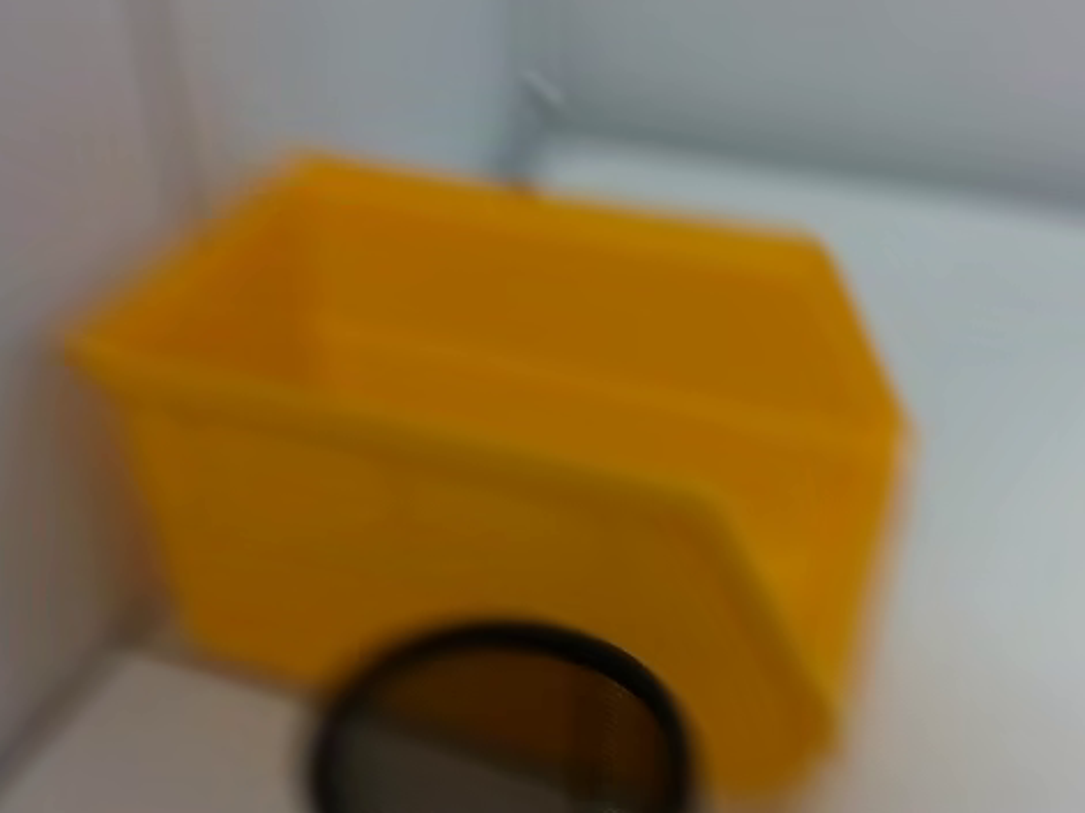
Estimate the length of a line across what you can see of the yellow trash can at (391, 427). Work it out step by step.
Actual span ≈ 24.0 cm
Edges: (71, 351), (878, 543)
Span in the image = sqrt((878 - 71)^2 + (543 - 351)^2) = 830 px
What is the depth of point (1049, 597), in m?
0.481
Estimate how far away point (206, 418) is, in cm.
38.5
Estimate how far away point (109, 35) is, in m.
0.400
